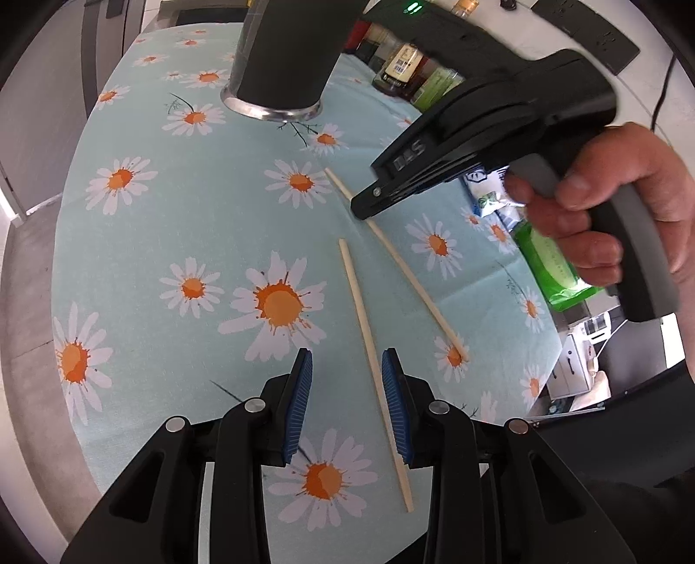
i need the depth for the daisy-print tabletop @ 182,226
Looks like 145 millimetres.

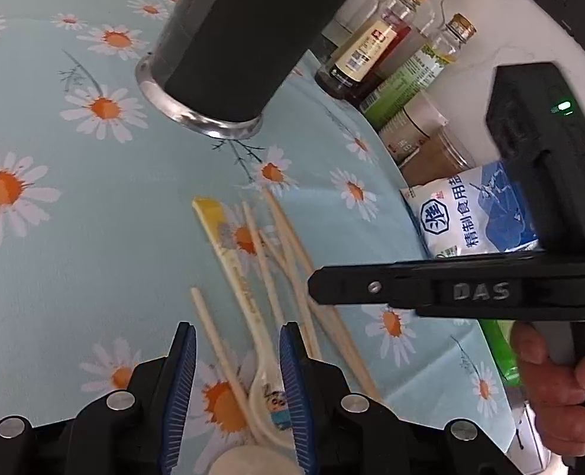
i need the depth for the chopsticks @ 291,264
Looks like 236 millimetres.

